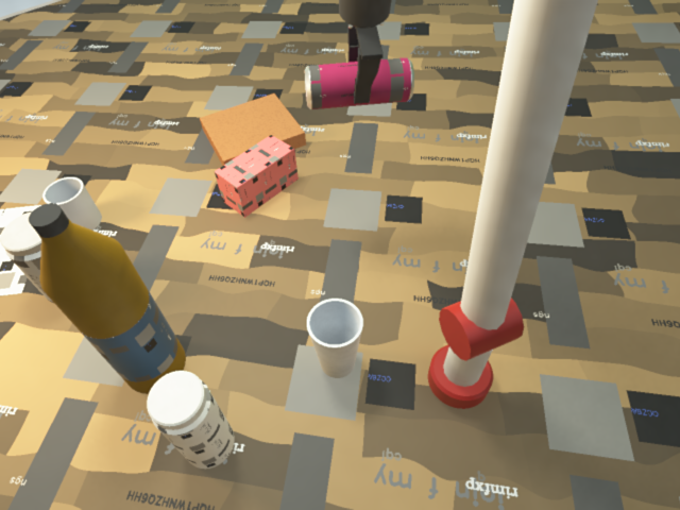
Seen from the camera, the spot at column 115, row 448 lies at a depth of 0.592 m.
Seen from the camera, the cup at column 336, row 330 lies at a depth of 0.644 m.
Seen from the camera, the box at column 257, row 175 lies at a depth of 0.808 m.
